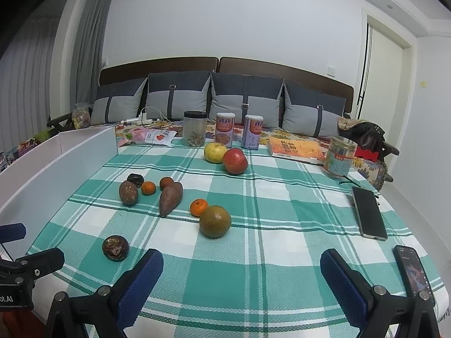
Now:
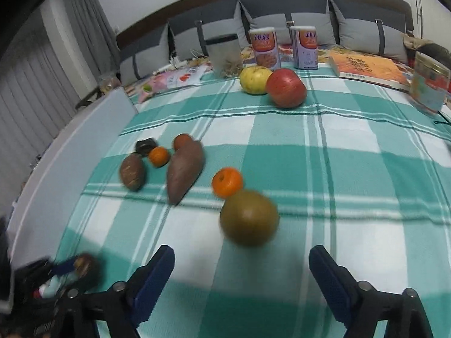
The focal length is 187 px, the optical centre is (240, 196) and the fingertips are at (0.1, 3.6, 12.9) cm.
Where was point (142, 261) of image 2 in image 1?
[138, 247]
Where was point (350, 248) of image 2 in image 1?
[269, 240]
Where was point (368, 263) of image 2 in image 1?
[281, 246]
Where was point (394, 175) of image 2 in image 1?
[298, 211]
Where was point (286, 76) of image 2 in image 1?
[237, 153]
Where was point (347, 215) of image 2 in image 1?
[267, 227]
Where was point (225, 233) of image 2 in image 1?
[202, 226]
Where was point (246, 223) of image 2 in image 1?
[216, 218]
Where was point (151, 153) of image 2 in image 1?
[144, 183]
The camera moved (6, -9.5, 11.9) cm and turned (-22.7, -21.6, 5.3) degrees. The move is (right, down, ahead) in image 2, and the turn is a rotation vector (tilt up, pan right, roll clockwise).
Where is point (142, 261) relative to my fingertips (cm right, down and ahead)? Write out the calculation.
In image 1: (138, 247)
Lens distortion: large, but it mostly cancels out here
With the camera's turn undone = (138, 247) rotated by (22.7, 21.6, -5.3) degrees = (220, 174)
Disparity in y = 174 - 261 = -87 px
Pixels from centre = 174 - 196 = -22 px
Depth = (focal length * move down - pixels from centre * move ahead) / disparity = (187 * (-9.5) - (-22) * 11.9) / (-87) = (-1776.5 - (-261.8)) / (-87) = -1514.7 / (-87) = 17.4 cm
Right of the camera: about -10.6 cm
Down from the camera: about 7.1 cm
Offset = (right, down, depth) - fingertips = (-10.6, 7.1, 17.4) - (0.1, 3.6, 12.9) = (-10.7, 3.5, 4.5) cm
Would the fingertips close on that exact spot? no
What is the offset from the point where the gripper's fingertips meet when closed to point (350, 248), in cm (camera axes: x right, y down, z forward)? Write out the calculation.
In image 1: (269, 240)
Lens distortion: too large to triangulate
Depth by eye: about 13.7 cm
Right of the camera: about 9.5 cm
Down from the camera: about 4.6 cm
Offset = (right, down, depth) - fingertips = (9.5, 4.6, 13.7) - (0.1, 3.6, 12.9) = (9.4, 1.0, 0.8) cm
Would the fingertips close on that exact spot? no
